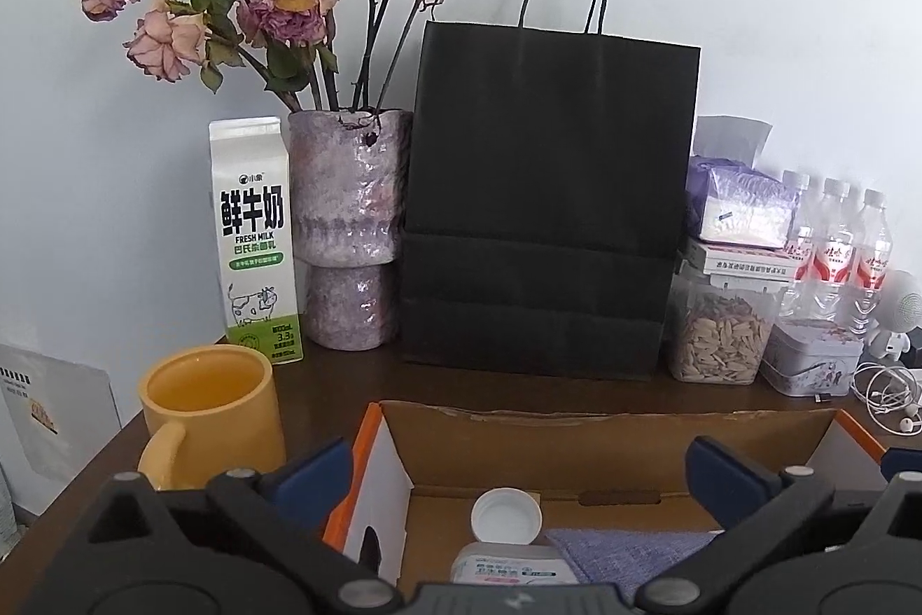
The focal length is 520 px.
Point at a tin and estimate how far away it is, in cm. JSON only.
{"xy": [811, 356], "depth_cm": 47.9}
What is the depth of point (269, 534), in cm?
6.9
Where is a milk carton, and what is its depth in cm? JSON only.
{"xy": [258, 237], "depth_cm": 41.8}
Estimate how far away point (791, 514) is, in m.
0.075
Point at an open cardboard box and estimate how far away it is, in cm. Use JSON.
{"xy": [594, 440], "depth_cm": 31.8}
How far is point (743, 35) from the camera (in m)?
0.493
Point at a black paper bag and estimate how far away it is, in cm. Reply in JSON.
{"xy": [545, 195], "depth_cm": 46.0}
